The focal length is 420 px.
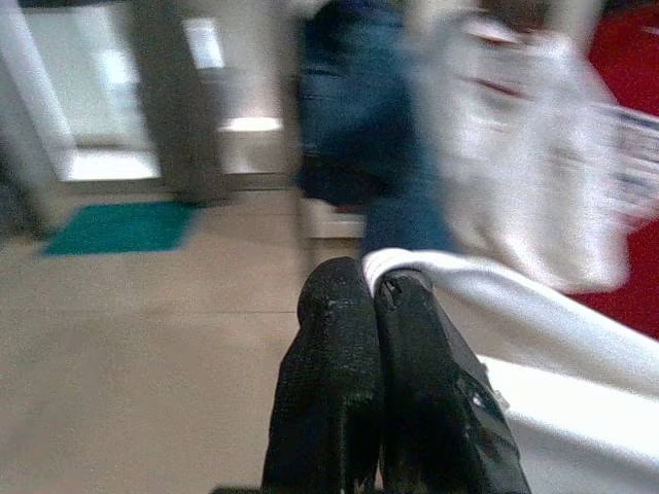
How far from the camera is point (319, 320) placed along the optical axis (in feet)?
0.22

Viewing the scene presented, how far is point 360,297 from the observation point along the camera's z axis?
7.4 centimetres

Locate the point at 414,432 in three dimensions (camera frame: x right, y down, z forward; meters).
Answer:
(0.012, 0.026, 0.061)

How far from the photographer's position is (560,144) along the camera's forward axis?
0.54 meters

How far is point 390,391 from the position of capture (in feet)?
0.20

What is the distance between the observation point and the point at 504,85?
571mm

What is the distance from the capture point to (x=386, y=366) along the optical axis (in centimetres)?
6.4

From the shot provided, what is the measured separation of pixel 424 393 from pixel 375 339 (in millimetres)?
12

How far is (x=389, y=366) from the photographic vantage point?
64 mm

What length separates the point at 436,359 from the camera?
0.06 meters

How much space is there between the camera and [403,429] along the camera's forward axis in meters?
0.06

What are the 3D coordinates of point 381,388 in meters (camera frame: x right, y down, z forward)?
(0.007, 0.020, 0.062)

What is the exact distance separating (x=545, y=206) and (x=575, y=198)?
0.04 meters

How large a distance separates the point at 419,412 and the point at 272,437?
0.02 meters

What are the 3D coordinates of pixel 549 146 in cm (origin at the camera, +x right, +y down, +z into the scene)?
(28.0, -13.3, 54.8)

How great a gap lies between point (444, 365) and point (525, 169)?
0.58m
